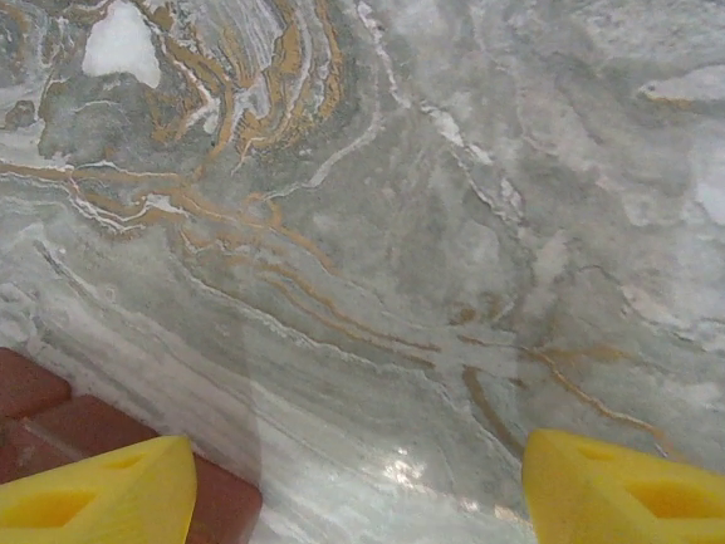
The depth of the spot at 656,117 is 0.087 m.
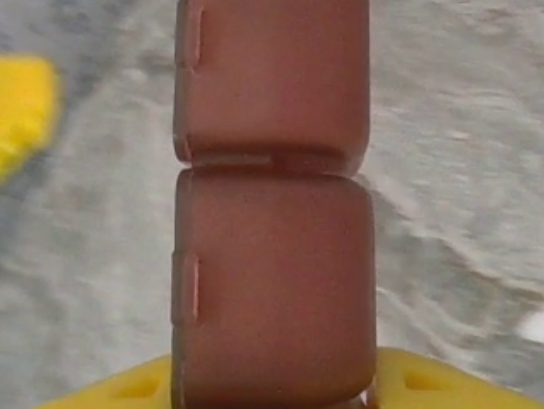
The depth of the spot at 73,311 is 0.542 m.
